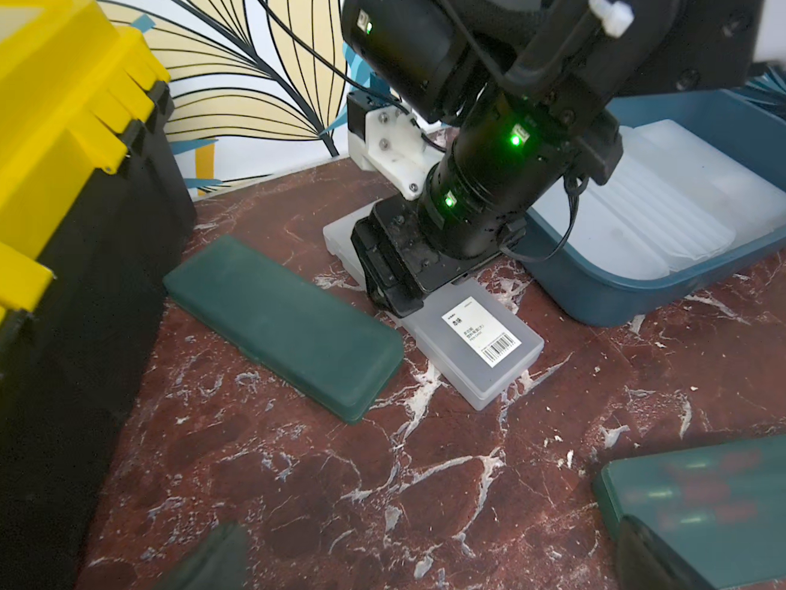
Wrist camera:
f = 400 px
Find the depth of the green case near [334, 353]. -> 29.2 cm
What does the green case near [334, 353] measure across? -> 7.1 cm
